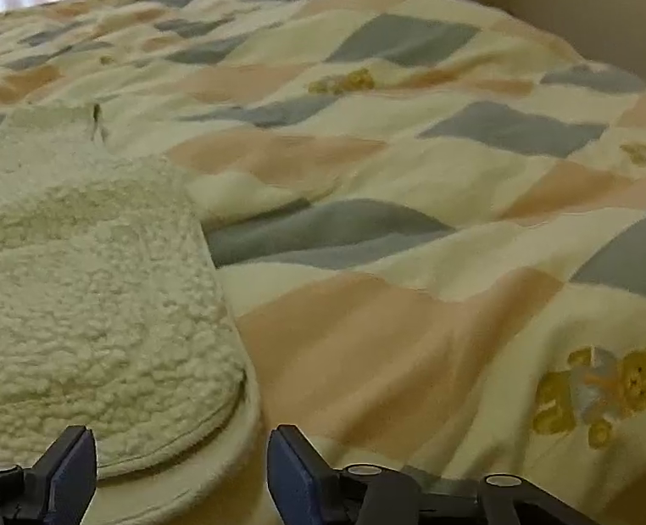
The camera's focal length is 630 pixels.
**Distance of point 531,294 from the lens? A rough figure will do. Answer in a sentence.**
Point 531,294 has a depth from the camera of 32 centimetres.

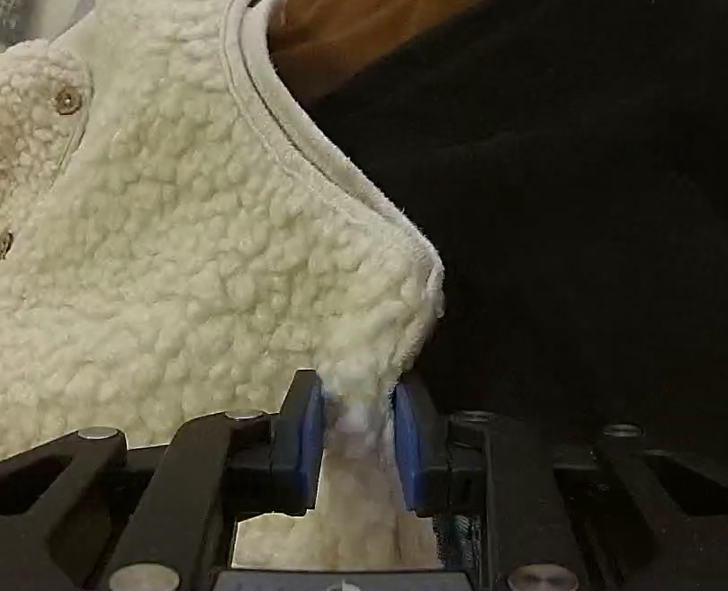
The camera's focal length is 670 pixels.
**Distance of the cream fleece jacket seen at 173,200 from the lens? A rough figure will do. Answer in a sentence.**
The cream fleece jacket seen at 173,200 has a depth from the camera of 20 centimetres.

